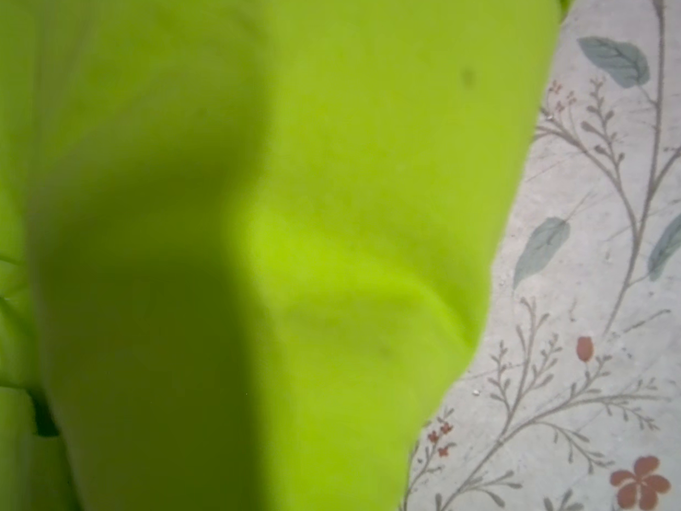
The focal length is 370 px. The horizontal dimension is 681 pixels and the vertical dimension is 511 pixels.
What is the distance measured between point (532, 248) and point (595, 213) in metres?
0.022

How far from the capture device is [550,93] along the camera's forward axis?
5.56 inches

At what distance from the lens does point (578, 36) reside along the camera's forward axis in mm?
140

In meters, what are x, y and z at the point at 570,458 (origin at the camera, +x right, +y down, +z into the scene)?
(0.080, 0.069, 0.149)

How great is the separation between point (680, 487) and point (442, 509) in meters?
0.079

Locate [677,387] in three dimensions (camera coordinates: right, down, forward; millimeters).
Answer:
(111, 42, 148)

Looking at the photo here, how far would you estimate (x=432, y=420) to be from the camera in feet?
0.484

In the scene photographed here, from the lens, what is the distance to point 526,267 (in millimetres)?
145

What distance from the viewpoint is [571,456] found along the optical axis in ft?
0.490

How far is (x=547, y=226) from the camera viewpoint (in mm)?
144

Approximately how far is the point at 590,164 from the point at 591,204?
13 mm

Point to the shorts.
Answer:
[260,218]

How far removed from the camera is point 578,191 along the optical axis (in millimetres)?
143

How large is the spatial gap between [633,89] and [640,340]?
0.259 ft

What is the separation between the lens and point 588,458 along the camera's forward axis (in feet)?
0.491
